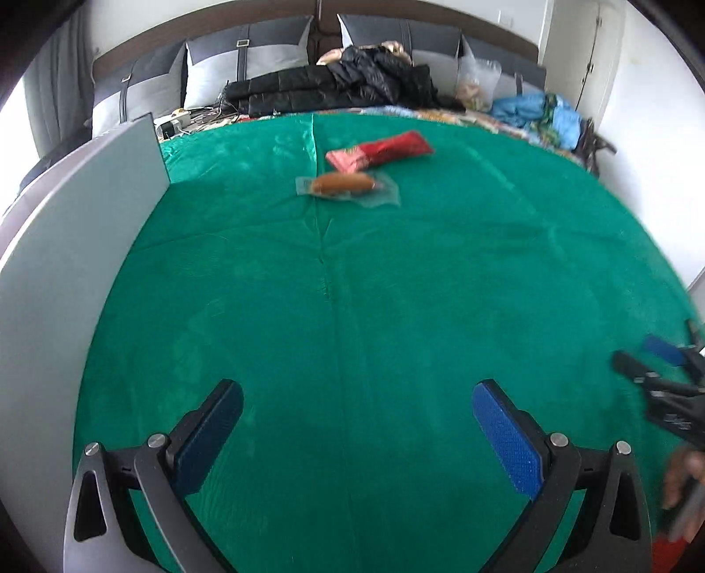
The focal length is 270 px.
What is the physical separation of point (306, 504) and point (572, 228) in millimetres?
378

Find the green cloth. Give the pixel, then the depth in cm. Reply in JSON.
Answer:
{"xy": [397, 287], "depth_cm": 17.4}

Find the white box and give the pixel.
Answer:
[75, 212]

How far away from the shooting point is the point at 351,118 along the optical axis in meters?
0.389

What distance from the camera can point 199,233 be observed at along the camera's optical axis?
0.649ft

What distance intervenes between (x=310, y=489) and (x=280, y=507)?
0.059 ft

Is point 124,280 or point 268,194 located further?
point 268,194

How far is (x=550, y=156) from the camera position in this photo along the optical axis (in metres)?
0.435

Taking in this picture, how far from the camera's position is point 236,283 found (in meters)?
0.169

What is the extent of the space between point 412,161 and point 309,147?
0.131 metres

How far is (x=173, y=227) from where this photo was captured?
7.96 inches

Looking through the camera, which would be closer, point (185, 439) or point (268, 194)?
point (185, 439)

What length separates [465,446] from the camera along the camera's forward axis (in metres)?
0.116

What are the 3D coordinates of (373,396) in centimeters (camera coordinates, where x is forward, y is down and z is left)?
(13.1, 4.8, -0.9)

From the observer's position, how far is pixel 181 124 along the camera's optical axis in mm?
610

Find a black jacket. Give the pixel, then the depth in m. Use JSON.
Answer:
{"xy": [335, 84], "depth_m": 0.693}

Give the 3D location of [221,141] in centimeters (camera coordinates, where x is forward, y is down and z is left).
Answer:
(32.9, -25.0, 20.9)

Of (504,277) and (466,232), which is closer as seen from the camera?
(504,277)

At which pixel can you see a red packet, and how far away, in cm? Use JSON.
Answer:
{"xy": [384, 152], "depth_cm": 26.0}

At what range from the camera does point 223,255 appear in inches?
7.21

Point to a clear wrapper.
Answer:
[346,185]
